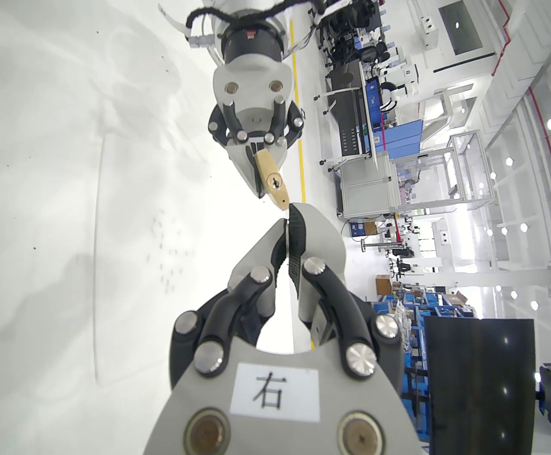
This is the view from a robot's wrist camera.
Which one's further back, the spot at <186, 109> or the spot at <413, 126>?
[A] the spot at <186, 109>
[B] the spot at <413, 126>
B
For the log: distance between the spot at <187, 132> and the spot at <395, 58>?
[A] 4.6 metres
[B] 9.5 metres
A
Would you say the spot at <187, 132> or the spot at <395, 58> is farther from the camera?
[A] the spot at <395, 58>
[B] the spot at <187, 132>
A
Find the real distance, not the image one, between the spot at <186, 109> and the spot at <122, 325>.
[A] 1.6 metres
[B] 0.2 metres
[C] 0.7 metres
[D] 0.3 metres
D
what depth is the spot at <413, 26> at
[A] 20.0 metres
[B] 4.6 metres
[C] 2.2 metres
[D] 9.6 metres
B
Tell me the distance from the viewpoint to the spot at <471, 394>.
[A] 2.7 metres
[B] 1.5 metres
[C] 0.8 metres
[D] 0.4 metres
B
Would you say the spot at <122, 325> sits under 0.1 metres away from the camera?
[A] No
[B] Yes
A
